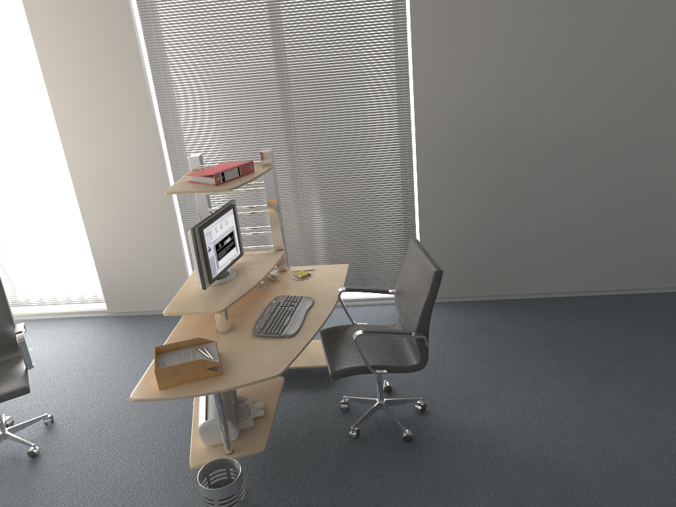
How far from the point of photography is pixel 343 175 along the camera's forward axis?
467cm

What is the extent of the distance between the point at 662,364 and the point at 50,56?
4.87 meters

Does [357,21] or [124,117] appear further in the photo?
[124,117]

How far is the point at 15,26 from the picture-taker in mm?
4528

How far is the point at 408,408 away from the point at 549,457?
869 millimetres

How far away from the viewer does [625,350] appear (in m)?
4.03

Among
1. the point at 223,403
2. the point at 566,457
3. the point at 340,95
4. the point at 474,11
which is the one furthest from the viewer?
the point at 340,95

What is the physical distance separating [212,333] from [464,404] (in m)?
1.62

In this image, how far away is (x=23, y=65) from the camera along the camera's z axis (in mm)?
4530

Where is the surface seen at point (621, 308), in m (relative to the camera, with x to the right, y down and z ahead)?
(2.20, 0.43, 4.55)

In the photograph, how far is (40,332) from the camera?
5.09m

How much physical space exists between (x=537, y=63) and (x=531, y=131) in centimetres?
48

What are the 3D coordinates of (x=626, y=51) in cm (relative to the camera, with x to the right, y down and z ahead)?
(201, -140, 408)

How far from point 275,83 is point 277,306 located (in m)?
1.86

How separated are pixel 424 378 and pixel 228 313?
146 cm

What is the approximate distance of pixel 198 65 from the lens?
442 cm

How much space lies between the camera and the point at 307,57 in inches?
170

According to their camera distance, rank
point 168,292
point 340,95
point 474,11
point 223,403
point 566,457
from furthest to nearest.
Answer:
point 168,292 > point 340,95 > point 474,11 > point 566,457 > point 223,403

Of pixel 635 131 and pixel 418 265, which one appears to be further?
pixel 635 131

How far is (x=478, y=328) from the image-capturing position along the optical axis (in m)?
4.48

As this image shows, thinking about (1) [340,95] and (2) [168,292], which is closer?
(1) [340,95]

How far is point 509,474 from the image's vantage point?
3096mm

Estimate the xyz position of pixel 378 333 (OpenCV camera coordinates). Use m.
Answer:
(0.21, 0.42, 3.07)
